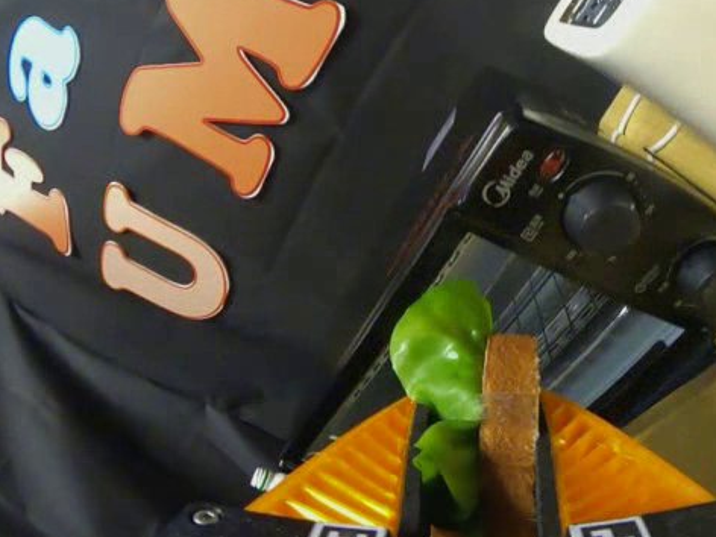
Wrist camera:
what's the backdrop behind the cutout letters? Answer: black cloth or sheeting
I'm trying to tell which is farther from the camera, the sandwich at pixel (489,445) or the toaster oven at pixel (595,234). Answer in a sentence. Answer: Between the sandwich at pixel (489,445) and the toaster oven at pixel (595,234), the object deeper in the scene is the toaster oven.
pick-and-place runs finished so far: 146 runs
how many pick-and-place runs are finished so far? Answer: 146 runs
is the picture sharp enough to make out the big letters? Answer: yes, the big letters are clear enough to make out.
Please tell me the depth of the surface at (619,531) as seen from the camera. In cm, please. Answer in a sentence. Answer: The surface at (619,531) has a depth from the camera of 6.6 centimetres.
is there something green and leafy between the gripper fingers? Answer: yes, a green leafy piece is held between the fingers.
